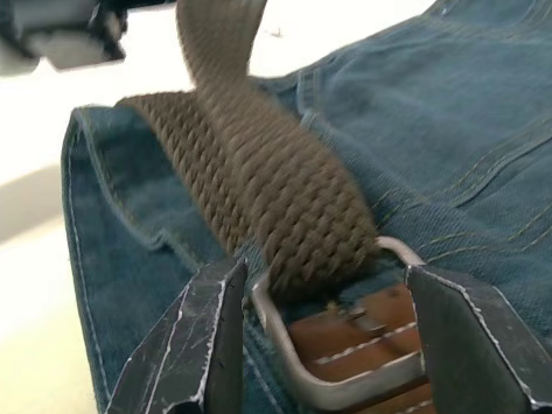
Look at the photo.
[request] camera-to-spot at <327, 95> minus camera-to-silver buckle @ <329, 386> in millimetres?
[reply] 149
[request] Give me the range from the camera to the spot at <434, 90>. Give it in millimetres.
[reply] 231
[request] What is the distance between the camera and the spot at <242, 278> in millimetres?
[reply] 95
